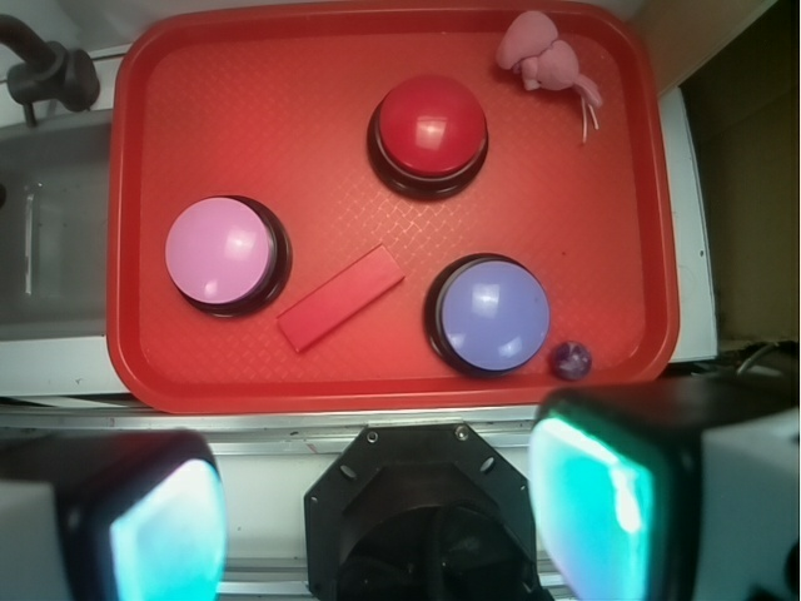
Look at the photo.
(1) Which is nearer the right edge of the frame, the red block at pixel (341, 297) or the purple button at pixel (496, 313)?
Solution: the purple button
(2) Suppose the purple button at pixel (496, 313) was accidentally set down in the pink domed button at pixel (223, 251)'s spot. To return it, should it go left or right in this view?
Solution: right
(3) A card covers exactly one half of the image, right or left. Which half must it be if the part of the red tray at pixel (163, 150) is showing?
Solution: right
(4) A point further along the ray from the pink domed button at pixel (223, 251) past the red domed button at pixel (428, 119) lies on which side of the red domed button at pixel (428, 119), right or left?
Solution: right
